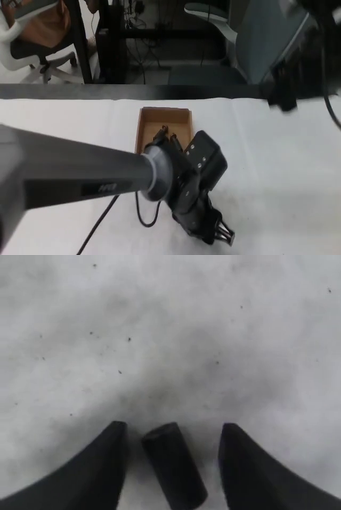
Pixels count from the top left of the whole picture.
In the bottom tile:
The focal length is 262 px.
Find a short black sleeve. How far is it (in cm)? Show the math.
Pixel: (172, 467)
Opposite edges: (156, 476), (193, 460)
Size in the image = sqrt((193 - 156)^2 + (476 - 460)^2) = 40 px
Physical size: about 1.8 cm
Distance from the camera = focal length * physical size / size in the image = 262 * 1.8 / 40 = 11.8 cm
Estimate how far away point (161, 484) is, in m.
0.116
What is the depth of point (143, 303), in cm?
13.3
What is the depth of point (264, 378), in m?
0.138
